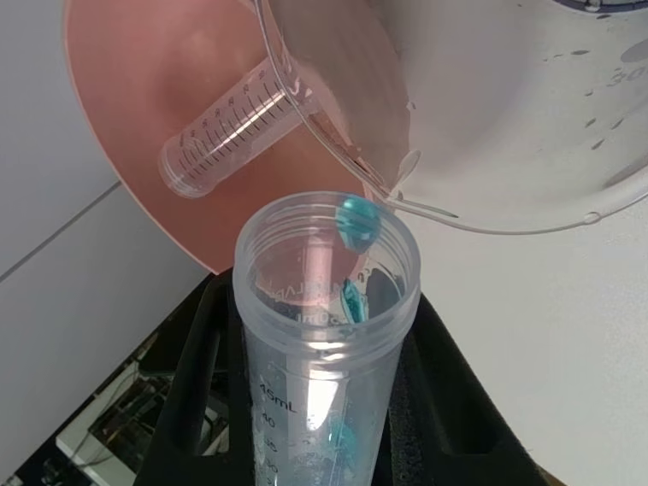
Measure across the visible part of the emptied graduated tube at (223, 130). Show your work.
Real size ~ 2.8 cm
Opposite edges: (207, 109), (248, 161)
Size in pixels = sqrt((248 - 207)**2 + (161 - 109)**2) = 66 px
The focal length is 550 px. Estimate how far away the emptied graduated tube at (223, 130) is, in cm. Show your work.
Depth = focal length * real size / size in pixels = 550 * 2.8 / 66 = 23.3 cm
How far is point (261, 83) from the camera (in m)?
0.213
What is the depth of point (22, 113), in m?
0.308
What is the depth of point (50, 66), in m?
0.303
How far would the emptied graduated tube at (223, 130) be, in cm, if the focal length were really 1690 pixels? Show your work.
Depth = focal length * real size / size in pixels = 1690 * 2.8 / 66 = 71.7 cm
